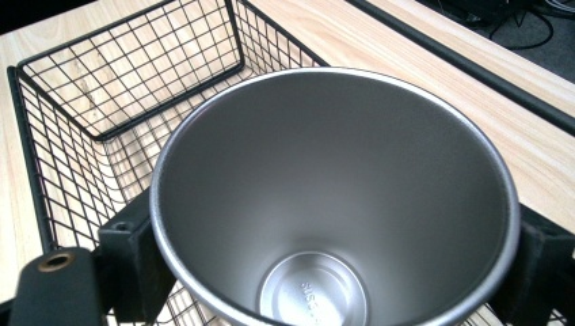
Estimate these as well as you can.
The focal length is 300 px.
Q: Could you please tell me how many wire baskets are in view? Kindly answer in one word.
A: One
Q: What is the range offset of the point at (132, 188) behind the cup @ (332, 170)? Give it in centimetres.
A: 11.2cm
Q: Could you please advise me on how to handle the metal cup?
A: Grip its sides gently and keep it upright.
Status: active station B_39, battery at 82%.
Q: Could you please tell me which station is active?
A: The active station is B_39.
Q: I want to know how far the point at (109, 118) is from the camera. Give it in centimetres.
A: 23.9cm
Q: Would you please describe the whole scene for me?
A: A grey metal cup with a shiny rim is close to the camera, between the black fingers of a gripper. Behind and below it is a black wire basket on a light wood-grain surface. Some dark cables can be seen in the top right corner.
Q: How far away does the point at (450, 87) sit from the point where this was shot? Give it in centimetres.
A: 23.9cm
